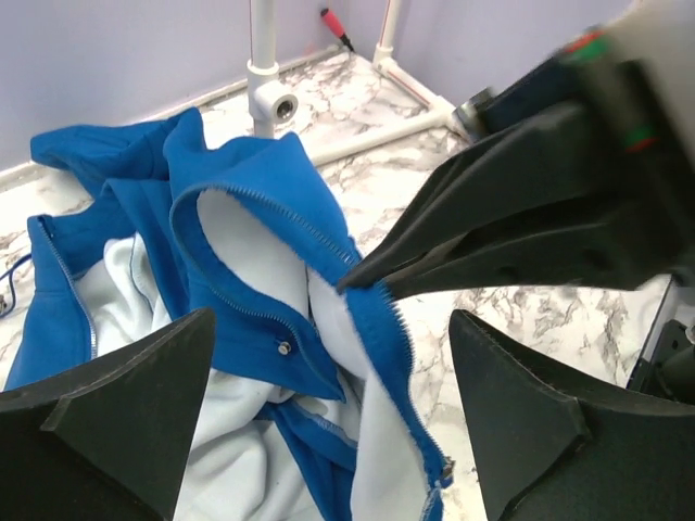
Q: So how far is point (87, 462) from point (30, 65) in cm? Just the number.
A: 59.5
Q: From this vantage point, how far off is point (330, 161) in cm? Just the number.
A: 64.3
Q: I need the actual distance from point (16, 373) to point (265, 380), not the on-screen one. Measure in cm. Just the number.
A: 21.1
Q: What's the z-distance of point (87, 462) from the camera in cm? Just the number.
A: 7.7
Q: Does the camera see point (30, 65) at a greater distance than point (265, 380)? Answer yes or no.
A: Yes.
